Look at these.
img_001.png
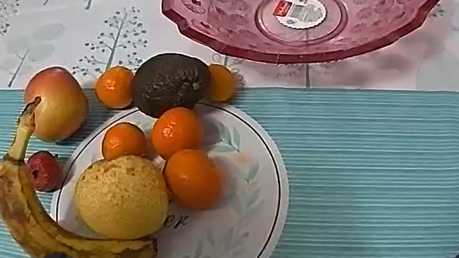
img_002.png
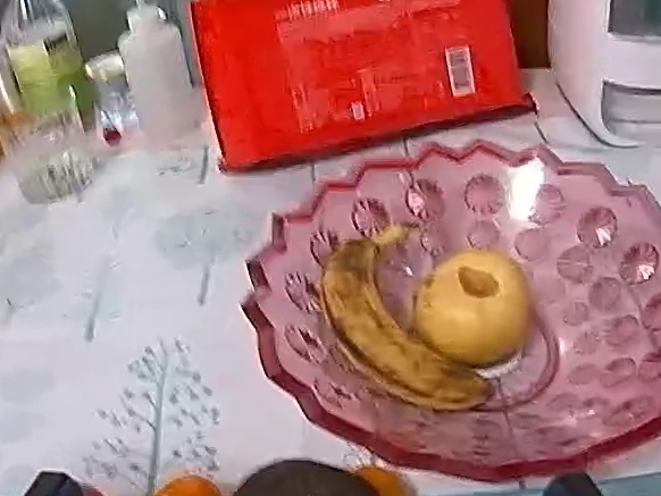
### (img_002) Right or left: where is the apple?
right

